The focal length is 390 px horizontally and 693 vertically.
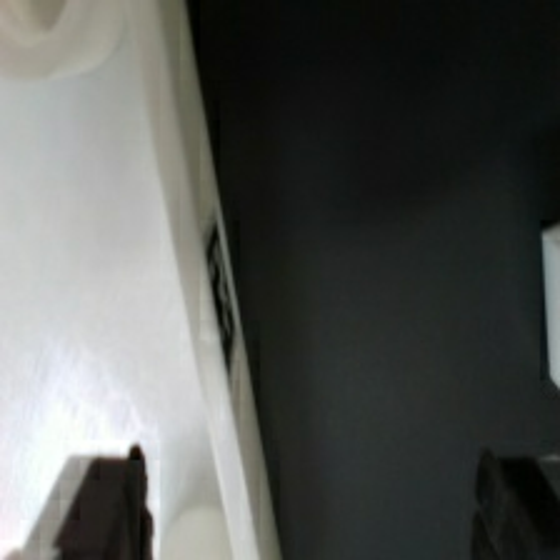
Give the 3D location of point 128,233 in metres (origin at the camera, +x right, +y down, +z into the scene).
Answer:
(-0.045, -0.007, 0.115)

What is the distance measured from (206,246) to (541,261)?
10.6 centimetres

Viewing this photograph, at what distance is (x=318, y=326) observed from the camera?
5.01 inches

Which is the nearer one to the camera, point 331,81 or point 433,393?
point 331,81

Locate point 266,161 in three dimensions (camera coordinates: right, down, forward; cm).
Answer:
(-0.5, -1.9, 11.7)

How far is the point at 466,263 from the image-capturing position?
126mm

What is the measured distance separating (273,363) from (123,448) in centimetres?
5.2

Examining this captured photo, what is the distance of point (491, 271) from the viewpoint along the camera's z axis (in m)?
0.127

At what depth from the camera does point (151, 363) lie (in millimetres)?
125

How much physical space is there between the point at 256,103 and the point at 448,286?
0.227 feet

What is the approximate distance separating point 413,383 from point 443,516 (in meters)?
0.034

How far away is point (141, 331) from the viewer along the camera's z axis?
0.402 feet

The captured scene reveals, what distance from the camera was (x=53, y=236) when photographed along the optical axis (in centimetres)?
11.4

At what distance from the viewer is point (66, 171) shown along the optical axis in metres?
0.110

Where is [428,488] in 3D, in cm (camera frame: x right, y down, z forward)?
(5.2, 4.3, 14.2)

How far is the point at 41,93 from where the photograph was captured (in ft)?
0.349

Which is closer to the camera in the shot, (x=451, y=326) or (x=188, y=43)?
(x=188, y=43)

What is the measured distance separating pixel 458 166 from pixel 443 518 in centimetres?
7.3

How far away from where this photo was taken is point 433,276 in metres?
0.127

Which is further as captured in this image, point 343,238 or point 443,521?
point 443,521

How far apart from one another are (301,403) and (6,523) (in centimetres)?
10.3
